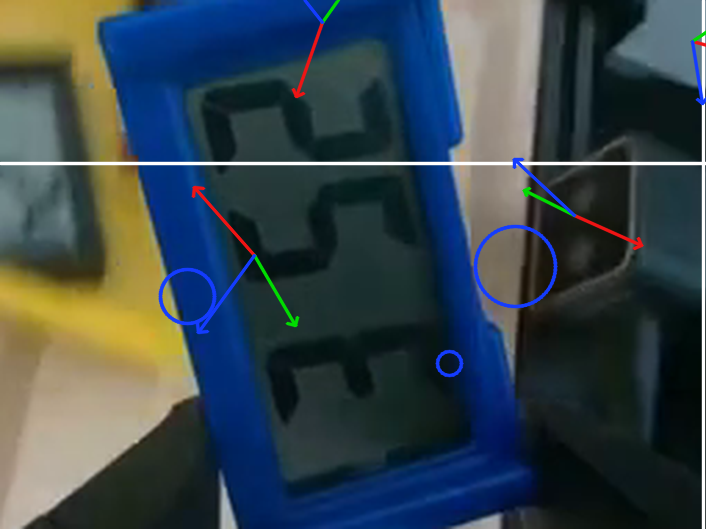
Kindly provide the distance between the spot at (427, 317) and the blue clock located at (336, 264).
approximately 1.1 centimetres
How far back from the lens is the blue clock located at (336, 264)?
approximately 9.2 centimetres
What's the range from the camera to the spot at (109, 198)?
approximately 24.5 centimetres
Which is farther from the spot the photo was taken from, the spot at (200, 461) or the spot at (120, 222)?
the spot at (120, 222)
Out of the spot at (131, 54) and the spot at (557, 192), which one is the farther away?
the spot at (557, 192)
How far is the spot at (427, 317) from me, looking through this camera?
approximately 9.4 centimetres
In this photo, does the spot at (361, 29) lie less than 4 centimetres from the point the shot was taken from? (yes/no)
no
